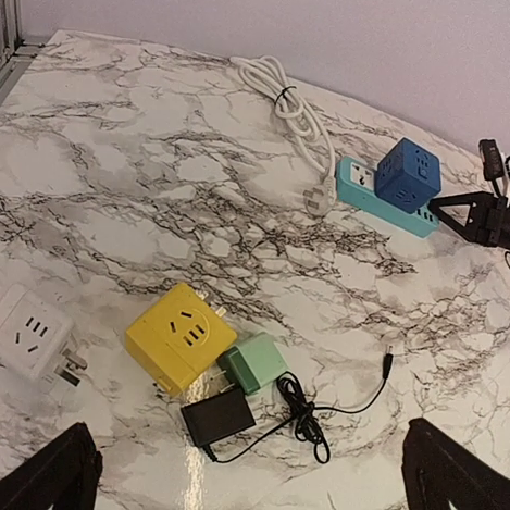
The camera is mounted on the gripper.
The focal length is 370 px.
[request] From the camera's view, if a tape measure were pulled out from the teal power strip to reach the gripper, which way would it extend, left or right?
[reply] Left.
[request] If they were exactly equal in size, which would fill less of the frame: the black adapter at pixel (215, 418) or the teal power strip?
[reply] The teal power strip.
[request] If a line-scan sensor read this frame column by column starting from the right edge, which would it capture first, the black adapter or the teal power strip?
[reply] The teal power strip.
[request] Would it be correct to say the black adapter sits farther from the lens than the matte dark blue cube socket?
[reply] No.
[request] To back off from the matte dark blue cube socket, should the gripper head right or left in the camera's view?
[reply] Left.
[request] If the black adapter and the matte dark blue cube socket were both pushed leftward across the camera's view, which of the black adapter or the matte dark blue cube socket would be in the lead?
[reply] The black adapter.
